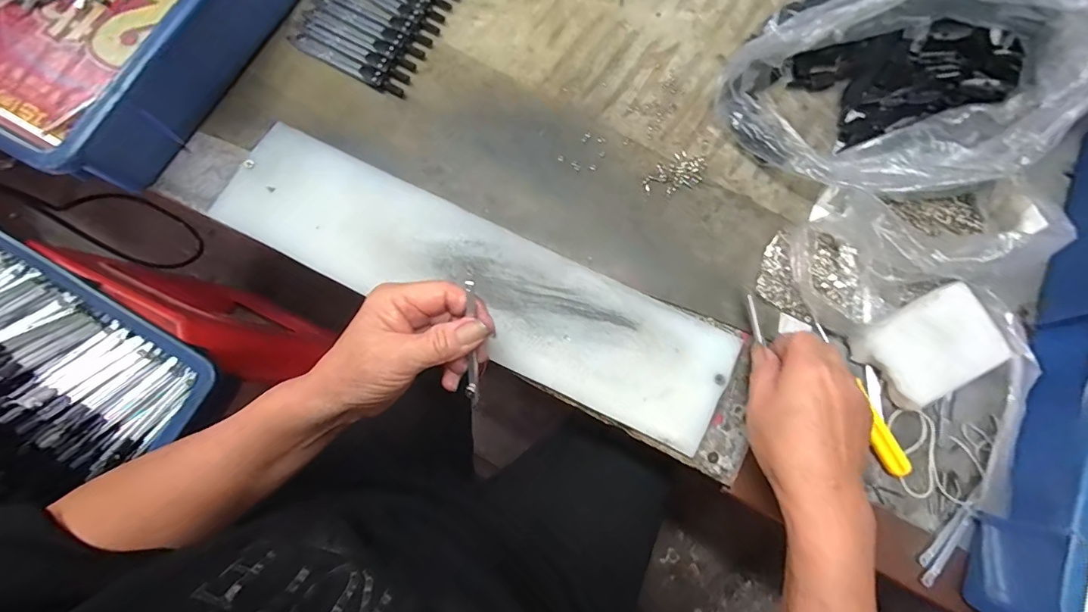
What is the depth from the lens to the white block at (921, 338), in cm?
33.4
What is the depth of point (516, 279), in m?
0.34
